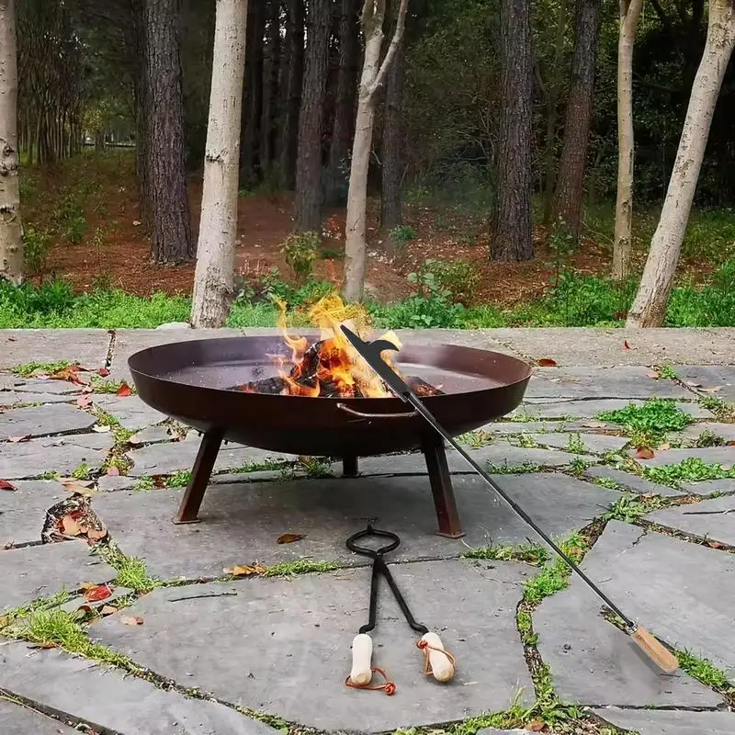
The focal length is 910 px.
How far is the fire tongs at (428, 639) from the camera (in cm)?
175.4
